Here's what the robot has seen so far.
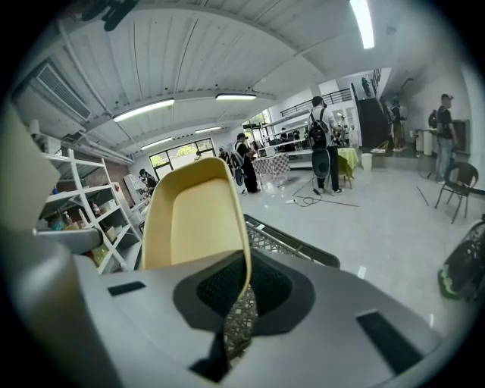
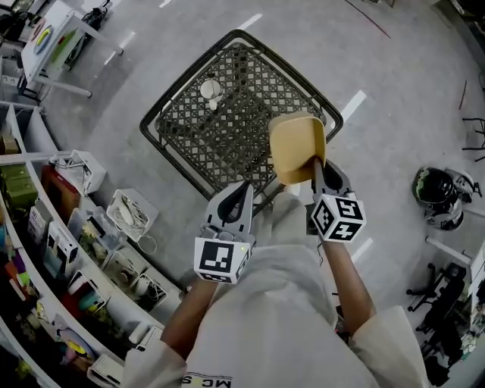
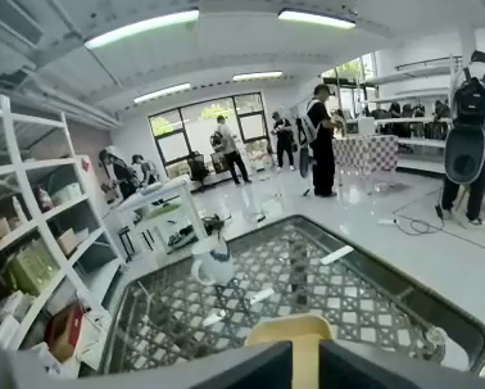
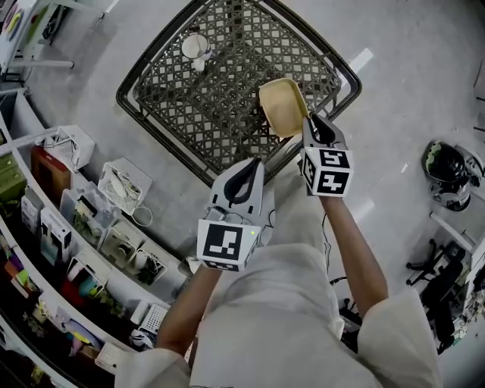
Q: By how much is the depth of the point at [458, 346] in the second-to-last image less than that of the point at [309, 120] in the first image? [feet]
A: 4.7 ft.
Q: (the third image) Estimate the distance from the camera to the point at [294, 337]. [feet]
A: 0.7 ft.
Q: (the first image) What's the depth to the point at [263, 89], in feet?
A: 9.2 ft.
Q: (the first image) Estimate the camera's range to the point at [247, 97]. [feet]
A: 8.4 ft.
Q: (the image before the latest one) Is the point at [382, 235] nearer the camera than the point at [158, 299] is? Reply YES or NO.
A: NO.
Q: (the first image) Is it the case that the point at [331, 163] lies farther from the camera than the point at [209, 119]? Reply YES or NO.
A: NO.
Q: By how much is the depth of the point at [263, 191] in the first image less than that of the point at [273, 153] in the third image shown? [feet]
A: 11.1 ft.
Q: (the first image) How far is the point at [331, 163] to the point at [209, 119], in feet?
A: 14.8 ft.
